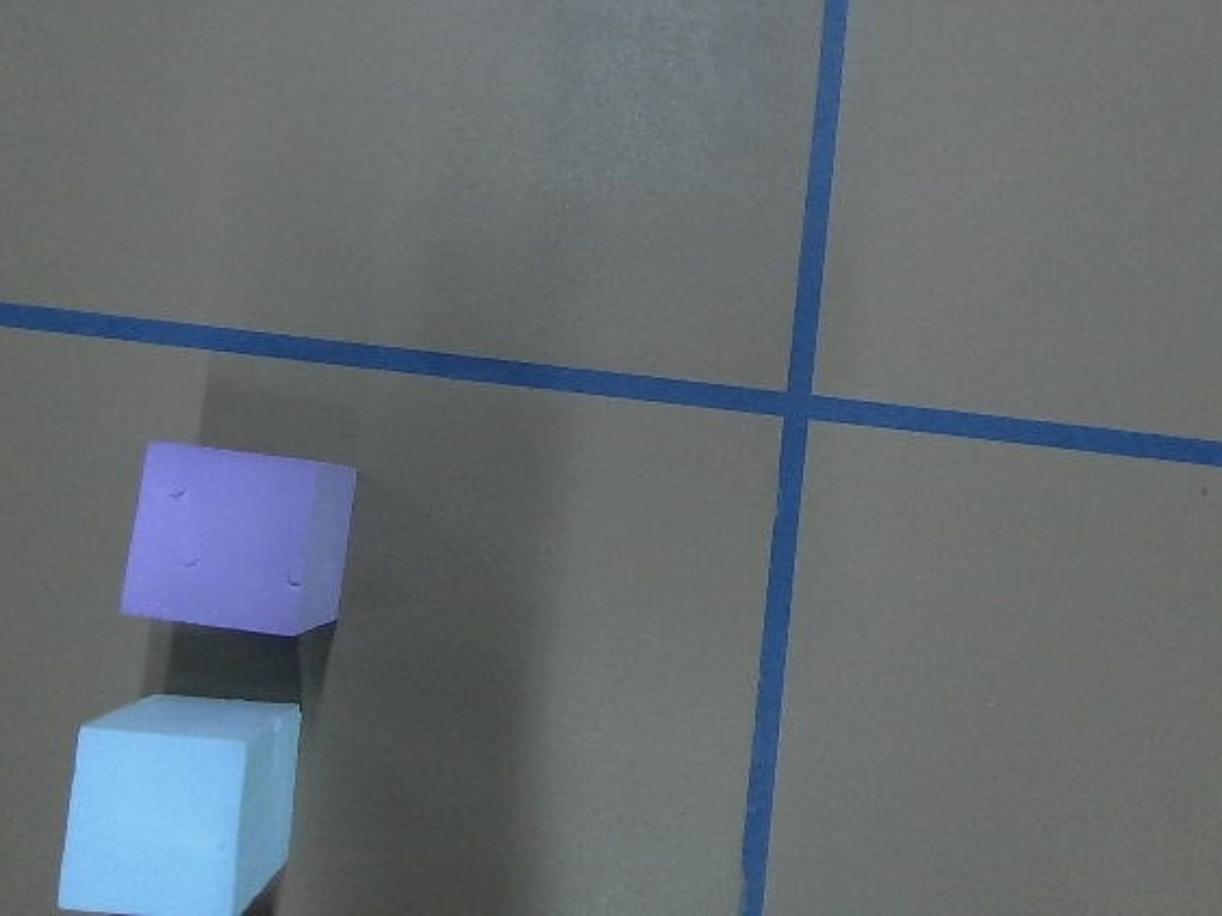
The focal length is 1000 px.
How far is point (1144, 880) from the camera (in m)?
0.386
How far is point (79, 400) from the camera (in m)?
0.415
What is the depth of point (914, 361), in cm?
41.0
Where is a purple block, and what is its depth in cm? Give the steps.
Position in the image: (237, 545)
Edges: (136, 526), (343, 554)
Size in the image = √((343 - 136)² + (554 - 526)²) = 209 px
Physical size ≈ 7.5 cm
Depth = focal length · physical size / size in the image = 1000 · 7.5 / 209 = 35.9 cm
